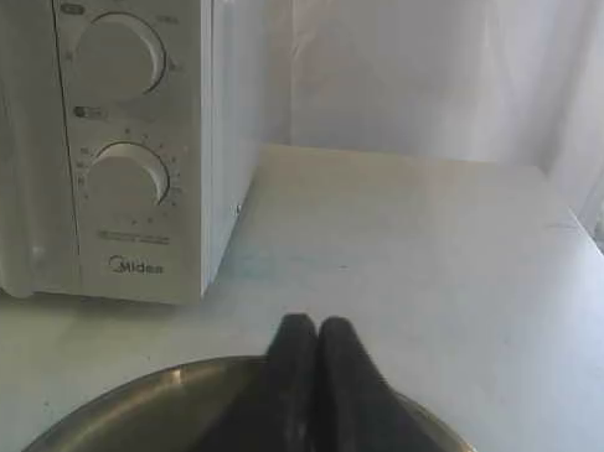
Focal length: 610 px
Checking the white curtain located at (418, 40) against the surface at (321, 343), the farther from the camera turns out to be the white curtain located at (418, 40).
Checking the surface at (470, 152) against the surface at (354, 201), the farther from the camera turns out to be the surface at (470, 152).
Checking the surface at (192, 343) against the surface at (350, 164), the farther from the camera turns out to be the surface at (350, 164).
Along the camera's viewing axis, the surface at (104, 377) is 38cm out.
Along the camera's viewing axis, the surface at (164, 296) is 42cm out.
